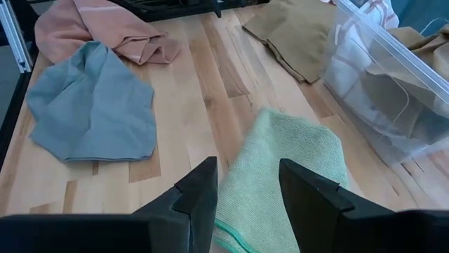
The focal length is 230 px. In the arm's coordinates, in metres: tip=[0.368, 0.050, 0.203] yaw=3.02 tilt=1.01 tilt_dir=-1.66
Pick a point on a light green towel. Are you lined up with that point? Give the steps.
Light green towel: pixel (253, 228)
Where the gripper would land if lowered vertically: (245, 236)
Error right in the picture: about 0.009 m
Error up in the picture: about 0.009 m
Picture right, in the arm's axes = (cos(yaw), sin(yaw)) = (cos(3.02), sin(3.02)) = (-0.993, 0.121)
Picture up, in the arm's axes = (-sin(yaw), cos(yaw)) = (-0.121, -0.993)
Move = error right * picture right + error up * picture up = 0.009 * (-0.993, 0.121) + 0.009 * (-0.121, -0.993) = (-0.010, -0.008) m
Target = tip + move = (0.368, 0.050) + (-0.010, -0.008) = (0.358, 0.042) m
Length of the move = sqrt((-0.010)^2 + (-0.008)^2) = 0.013 m
Lined up (within 0.02 m)? 0.013 < 0.02, so yes
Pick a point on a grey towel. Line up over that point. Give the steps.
Grey towel: pixel (89, 98)
Where the gripper would land if lowered vertically: (245, 236)
Error right in the picture: about -0.244 m
Error up in the picture: about 0.207 m
Picture right, in the arm's axes = (cos(yaw), sin(yaw)) = (cos(3.02), sin(3.02)) = (-0.993, 0.121)
Picture up, in the arm's axes = (-sin(yaw), cos(yaw)) = (-0.121, -0.993)
Move = error right * picture right + error up * picture up = -0.244 * (-0.993, 0.121) + 0.207 * (-0.121, -0.993) = (0.217, -0.235) m
Target = tip + move = (0.368, 0.050) + (0.217, -0.235) = (0.585, -0.185) m
Length of the move = sqrt(0.217^2 + (-0.235)^2) = 0.320 m
Lined up before moving (within 0.02 m)? 0.320 >= 0.02, so no
